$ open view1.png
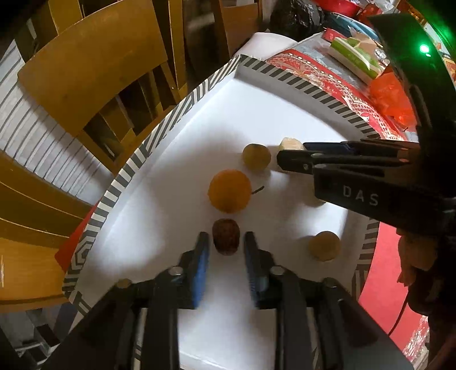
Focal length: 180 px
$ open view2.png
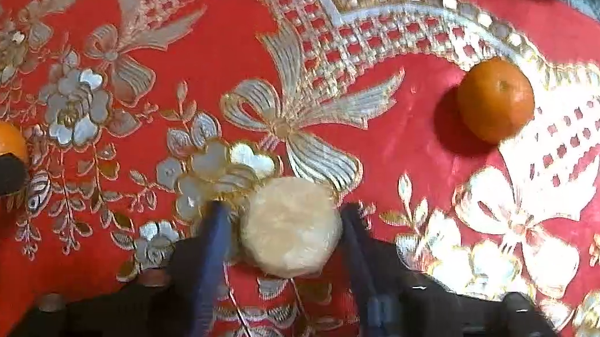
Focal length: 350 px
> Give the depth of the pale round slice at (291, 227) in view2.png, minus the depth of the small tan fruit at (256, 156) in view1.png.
-3.6 centimeters
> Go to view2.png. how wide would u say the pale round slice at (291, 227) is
3.4 centimeters
